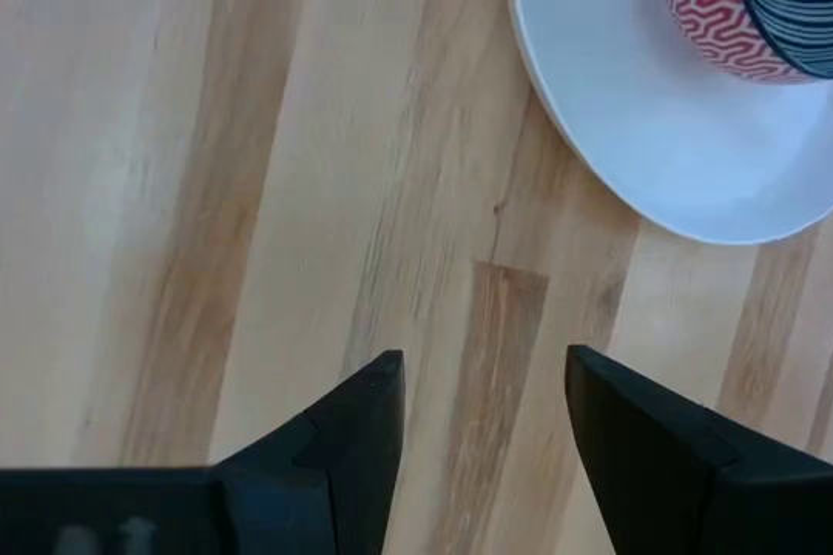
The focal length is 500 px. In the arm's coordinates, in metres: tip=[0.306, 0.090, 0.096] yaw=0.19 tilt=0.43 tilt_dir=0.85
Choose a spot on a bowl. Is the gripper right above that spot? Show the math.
Bowl: pixel (818, 28)
Going straight down, the gripper lands at: (378, 309)
Error right in the image ≈ 0.183 m
Error up in the image ≈ 0.118 m
Image right, in the arm's axes = (cos(yaw), sin(yaw)) = (cos(0.19), sin(0.19)) = (0.982, 0.189)
Image up, in the arm's axes = (-sin(yaw), cos(yaw)) = (-0.189, 0.982)
Move = error right × image right + error up × image up = 0.183 × (0.982, 0.189) + 0.118 × (-0.189, 0.982) = (0.157, 0.150) m
Goal = tip + move = (0.306, 0.090) + (0.157, 0.150) = (0.463, 0.240) m
Length of the move = √(0.157² + 0.150²) = 0.217 m
Lined up (within 0.02 m)? 0.217 ≥ 0.02, so no
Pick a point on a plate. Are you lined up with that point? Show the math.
Plate: pixel (735, 156)
Going straight down, the gripper lands at: (378, 309)
Error right in the image ≈ 0.191 m
Error up in the image ≈ 0.070 m
Image right, in the arm's axes = (cos(yaw), sin(yaw)) = (cos(0.19), sin(0.19)) = (0.982, 0.189)
Image up, in the arm's axes = (-sin(yaw), cos(yaw)) = (-0.189, 0.982)
Move = error right × image right + error up × image up = 0.191 × (0.982, 0.189) + 0.070 × (-0.189, 0.982) = (0.174, 0.105) m
Goal = tip + move = (0.306, 0.090) + (0.174, 0.105) = (0.480, 0.195) m
Length of the move = √(0.174² + 0.105²) = 0.203 m
Lined up (within 0.02 m)? 0.203 ≥ 0.02, so no
